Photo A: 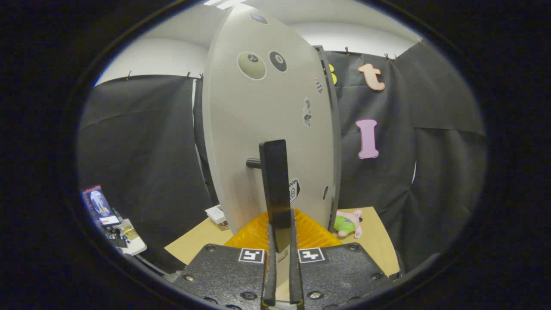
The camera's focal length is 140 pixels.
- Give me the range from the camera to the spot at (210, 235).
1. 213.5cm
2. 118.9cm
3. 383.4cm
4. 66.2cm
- 4
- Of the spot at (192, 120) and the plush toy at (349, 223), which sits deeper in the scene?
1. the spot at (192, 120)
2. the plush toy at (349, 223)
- 1
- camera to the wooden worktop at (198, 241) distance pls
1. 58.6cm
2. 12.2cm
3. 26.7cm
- 1
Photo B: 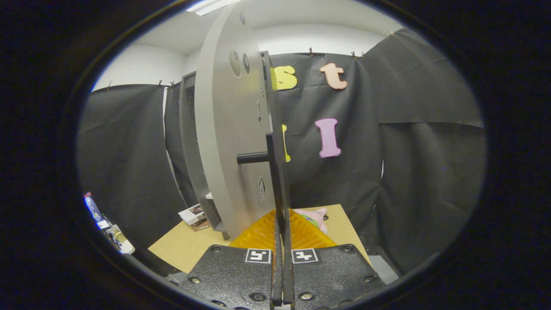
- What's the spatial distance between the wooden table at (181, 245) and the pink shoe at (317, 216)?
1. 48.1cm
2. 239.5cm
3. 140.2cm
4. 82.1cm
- 4
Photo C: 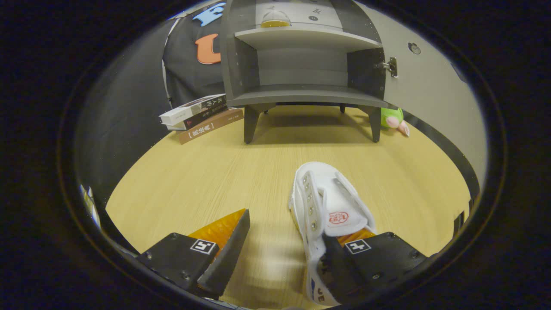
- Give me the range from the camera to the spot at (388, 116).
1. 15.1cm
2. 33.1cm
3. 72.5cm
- 2
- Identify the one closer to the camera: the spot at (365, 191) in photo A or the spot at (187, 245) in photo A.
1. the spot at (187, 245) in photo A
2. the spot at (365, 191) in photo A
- 1
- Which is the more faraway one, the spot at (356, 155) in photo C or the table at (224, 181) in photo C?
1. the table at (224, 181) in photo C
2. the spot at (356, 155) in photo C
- 2
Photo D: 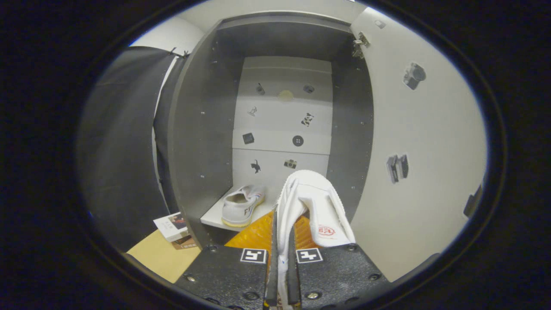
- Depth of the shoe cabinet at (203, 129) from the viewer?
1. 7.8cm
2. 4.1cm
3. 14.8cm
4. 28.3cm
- 4
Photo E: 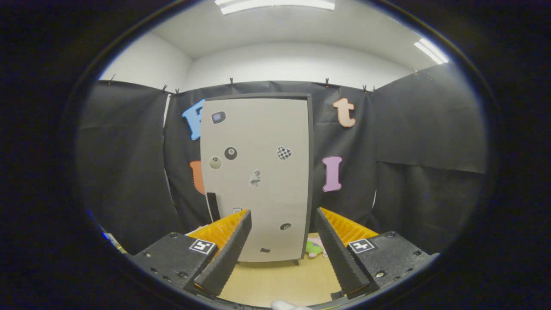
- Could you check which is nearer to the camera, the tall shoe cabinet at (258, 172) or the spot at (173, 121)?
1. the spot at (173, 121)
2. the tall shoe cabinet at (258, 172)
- 2
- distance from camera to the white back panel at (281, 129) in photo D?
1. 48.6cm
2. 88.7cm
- 1
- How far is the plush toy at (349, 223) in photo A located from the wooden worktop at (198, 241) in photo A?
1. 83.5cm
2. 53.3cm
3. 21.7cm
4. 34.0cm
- 1
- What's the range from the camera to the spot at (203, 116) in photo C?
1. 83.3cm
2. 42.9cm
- 2
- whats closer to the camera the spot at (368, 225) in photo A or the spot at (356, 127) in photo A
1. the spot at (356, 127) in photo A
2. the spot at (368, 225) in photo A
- 2
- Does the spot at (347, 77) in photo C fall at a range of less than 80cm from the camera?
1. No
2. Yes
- 2
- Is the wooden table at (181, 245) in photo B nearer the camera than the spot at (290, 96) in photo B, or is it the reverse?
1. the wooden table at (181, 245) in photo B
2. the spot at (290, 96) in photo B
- 1
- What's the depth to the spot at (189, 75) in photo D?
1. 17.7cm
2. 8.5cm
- 1
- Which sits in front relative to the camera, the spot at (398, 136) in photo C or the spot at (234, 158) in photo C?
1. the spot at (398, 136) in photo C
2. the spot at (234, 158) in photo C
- 2
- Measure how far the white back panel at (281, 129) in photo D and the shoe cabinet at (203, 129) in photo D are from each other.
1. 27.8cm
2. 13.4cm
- 1
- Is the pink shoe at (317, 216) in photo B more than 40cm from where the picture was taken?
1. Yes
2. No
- 1
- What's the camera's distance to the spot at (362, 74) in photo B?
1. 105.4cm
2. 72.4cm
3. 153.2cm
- 2
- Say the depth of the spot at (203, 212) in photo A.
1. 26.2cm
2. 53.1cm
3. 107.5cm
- 3
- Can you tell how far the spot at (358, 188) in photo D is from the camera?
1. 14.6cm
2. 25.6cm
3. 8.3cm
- 2
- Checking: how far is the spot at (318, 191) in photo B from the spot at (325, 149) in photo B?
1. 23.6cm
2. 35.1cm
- 2
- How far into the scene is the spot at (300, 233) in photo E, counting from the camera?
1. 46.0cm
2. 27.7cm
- 1
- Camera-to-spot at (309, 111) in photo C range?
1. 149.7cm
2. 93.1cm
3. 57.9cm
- 3
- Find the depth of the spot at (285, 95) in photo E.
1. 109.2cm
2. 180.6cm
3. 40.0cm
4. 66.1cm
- 3
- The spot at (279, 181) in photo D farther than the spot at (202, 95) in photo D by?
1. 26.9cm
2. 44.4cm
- 1
